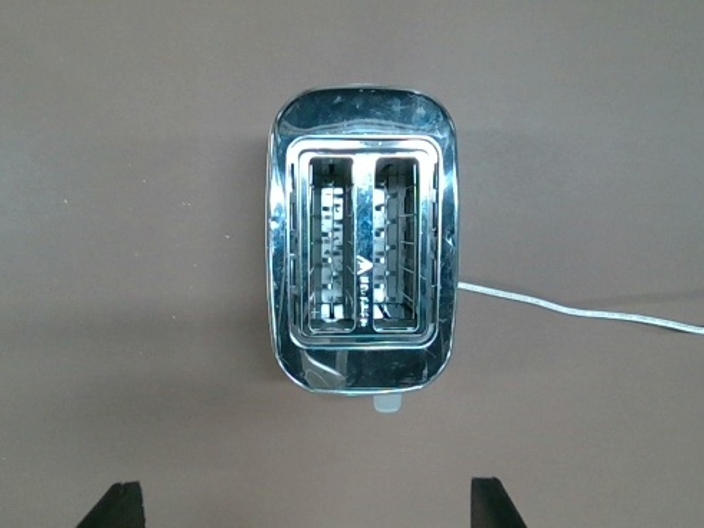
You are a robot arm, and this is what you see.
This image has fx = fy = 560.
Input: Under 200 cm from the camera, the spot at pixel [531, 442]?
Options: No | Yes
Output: Yes
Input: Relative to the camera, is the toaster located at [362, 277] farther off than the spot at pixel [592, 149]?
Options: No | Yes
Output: No
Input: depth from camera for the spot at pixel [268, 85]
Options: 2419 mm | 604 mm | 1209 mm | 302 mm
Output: 604 mm
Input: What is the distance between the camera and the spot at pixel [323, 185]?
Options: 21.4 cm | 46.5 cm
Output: 46.5 cm
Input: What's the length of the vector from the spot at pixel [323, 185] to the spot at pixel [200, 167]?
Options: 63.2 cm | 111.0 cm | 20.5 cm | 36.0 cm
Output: 20.5 cm
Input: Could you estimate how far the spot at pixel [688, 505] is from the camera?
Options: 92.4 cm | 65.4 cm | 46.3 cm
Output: 65.4 cm
